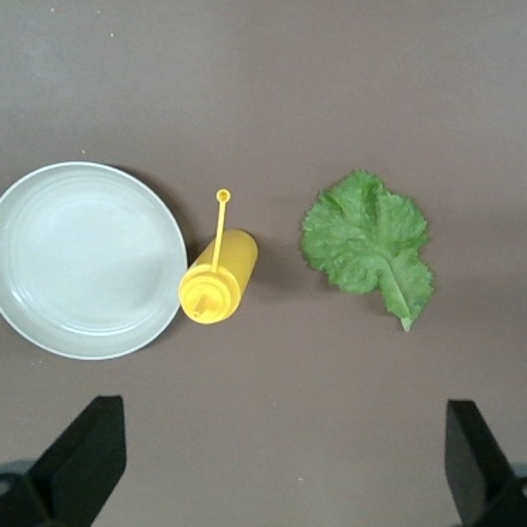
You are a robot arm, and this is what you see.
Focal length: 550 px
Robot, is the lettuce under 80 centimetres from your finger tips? yes
